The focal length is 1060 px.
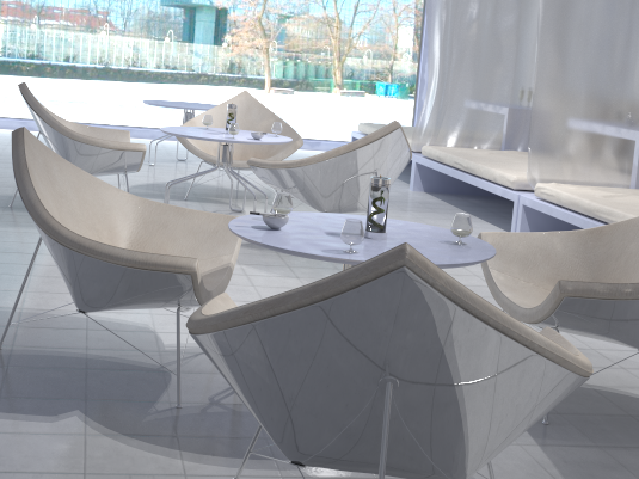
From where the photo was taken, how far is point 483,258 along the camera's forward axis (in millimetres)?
3105

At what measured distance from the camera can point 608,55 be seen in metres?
6.73

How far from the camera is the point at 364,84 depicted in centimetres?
1337

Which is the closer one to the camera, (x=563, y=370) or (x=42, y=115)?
(x=563, y=370)

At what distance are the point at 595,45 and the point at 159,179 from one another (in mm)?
3392

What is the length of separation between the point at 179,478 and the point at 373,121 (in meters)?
11.0

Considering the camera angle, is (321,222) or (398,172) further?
(398,172)

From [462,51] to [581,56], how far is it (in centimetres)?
221

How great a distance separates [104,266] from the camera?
305cm

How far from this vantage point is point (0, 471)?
2613 millimetres

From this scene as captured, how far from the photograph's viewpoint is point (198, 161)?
378 inches

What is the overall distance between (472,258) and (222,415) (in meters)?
0.86

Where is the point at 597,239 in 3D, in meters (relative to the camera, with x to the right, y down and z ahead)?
(1.03, 0.00, 4.01)

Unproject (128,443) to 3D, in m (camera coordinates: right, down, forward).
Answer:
(-0.51, 0.55, 2.87)

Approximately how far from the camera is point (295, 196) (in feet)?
19.2

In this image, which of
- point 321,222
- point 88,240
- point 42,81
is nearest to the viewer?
point 88,240

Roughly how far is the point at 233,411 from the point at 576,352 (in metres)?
1.19

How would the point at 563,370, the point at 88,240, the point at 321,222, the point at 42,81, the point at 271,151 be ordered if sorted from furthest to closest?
the point at 42,81, the point at 271,151, the point at 321,222, the point at 88,240, the point at 563,370

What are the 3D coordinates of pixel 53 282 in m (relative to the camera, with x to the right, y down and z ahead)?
(-1.15, 0.19, 4.56)

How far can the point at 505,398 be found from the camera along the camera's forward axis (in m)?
2.14

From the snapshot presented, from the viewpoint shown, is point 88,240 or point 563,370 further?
point 88,240

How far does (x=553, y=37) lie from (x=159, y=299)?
418cm

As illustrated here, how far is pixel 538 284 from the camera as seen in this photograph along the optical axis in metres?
3.90
